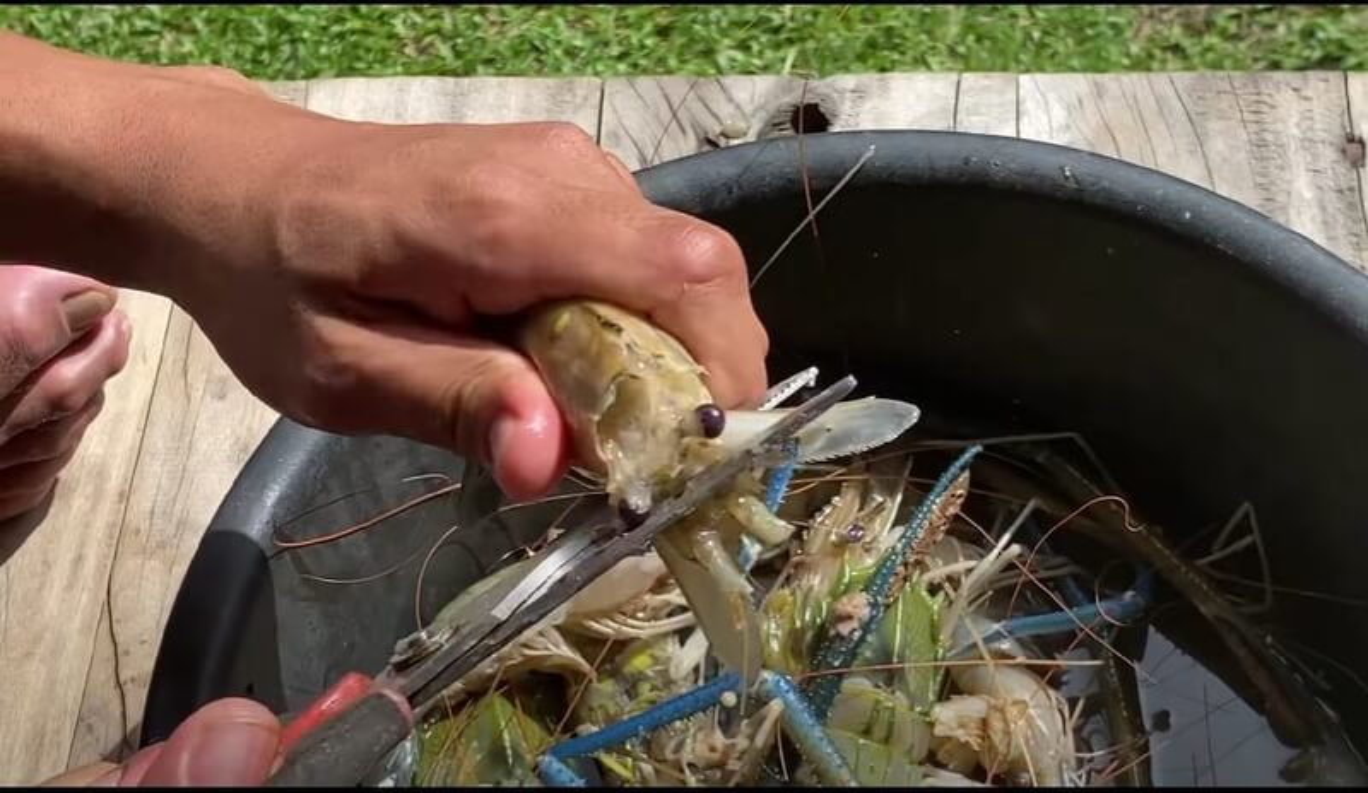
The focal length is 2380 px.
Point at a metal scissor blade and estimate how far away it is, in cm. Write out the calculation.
Location: (597, 558)
Opposite edges: (402, 691), (854, 380)
Span in pixels = √((854 - 402)² + (691 - 380)²) = 549 px
Physical span ≈ 15.2 cm
Depth = focal length · physical span / span in pixels = 2380 · 15.2 / 549 = 65.9 cm
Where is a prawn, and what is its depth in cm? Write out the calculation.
Location: (672, 445)
Opposite edges: (556, 305), (758, 674)
Span in pixels = √((758 - 556)² + (674 - 305)²) = 421 px
Physical span ≈ 11.0 cm
Depth = focal length · physical span / span in pixels = 2380 · 11.0 / 421 = 62.2 cm
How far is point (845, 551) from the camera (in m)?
0.816
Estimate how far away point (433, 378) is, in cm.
60.9
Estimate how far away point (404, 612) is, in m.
0.795
